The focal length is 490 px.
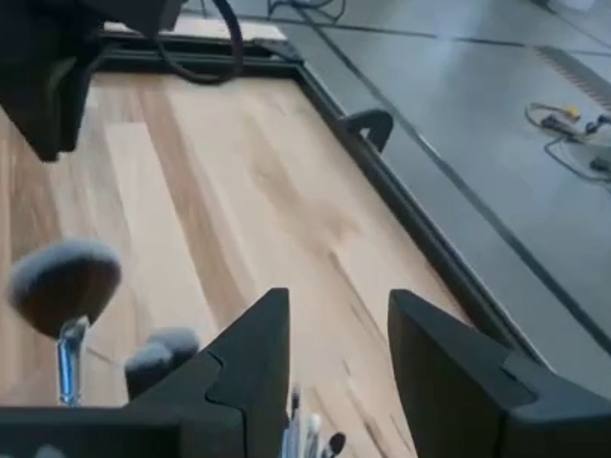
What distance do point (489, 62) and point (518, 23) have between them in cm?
122.4

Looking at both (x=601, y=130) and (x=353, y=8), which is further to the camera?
(x=353, y=8)

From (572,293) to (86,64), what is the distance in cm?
207.9

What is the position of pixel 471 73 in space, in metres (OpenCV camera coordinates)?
(1.136, -1.072, 3.365)

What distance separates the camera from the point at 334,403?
34.9cm

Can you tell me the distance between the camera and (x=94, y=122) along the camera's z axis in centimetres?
49.7

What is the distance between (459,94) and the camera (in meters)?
3.039

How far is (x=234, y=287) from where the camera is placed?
15.65 inches

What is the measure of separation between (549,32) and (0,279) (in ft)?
17.147

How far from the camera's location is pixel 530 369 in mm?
69

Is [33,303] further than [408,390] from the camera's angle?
Yes

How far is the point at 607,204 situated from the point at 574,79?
5.831 feet

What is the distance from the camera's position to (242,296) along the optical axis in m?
0.392

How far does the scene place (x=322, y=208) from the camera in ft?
1.647

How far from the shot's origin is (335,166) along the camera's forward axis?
22.21 inches

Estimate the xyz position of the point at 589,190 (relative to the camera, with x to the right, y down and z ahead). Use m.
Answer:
(1.497, -0.204, 2.610)

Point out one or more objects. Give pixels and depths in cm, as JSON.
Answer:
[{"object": "brush heads", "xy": [67, 287], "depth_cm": 21.8}]

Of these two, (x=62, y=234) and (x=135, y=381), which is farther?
(x=62, y=234)
